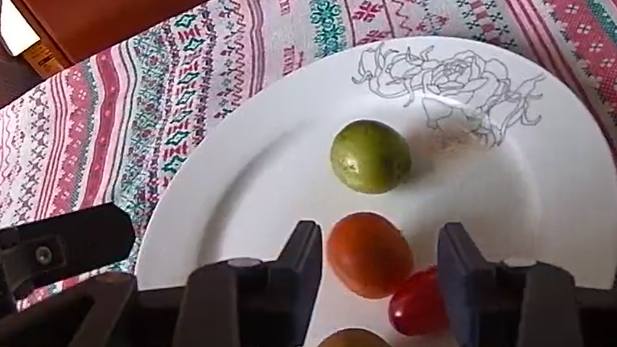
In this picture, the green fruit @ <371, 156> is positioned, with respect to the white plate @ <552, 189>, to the left.
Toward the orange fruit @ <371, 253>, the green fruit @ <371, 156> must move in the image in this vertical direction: down.
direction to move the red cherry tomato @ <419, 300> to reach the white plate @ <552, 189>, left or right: right
